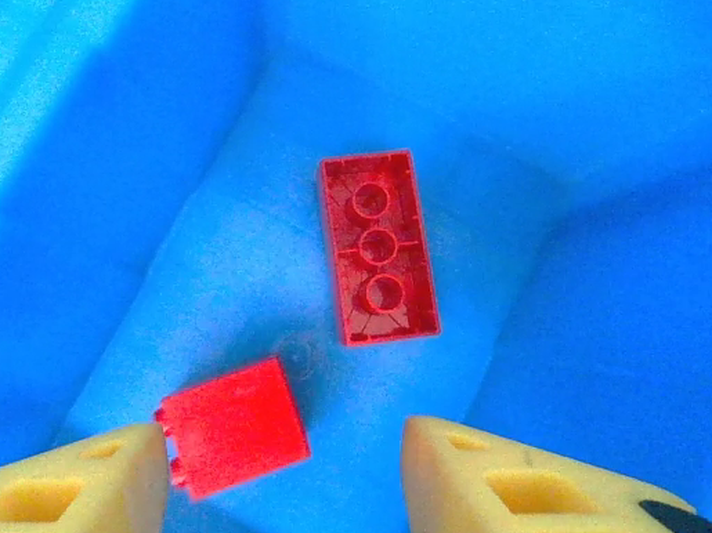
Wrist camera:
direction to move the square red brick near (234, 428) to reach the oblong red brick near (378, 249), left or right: right
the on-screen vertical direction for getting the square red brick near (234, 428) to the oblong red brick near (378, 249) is up
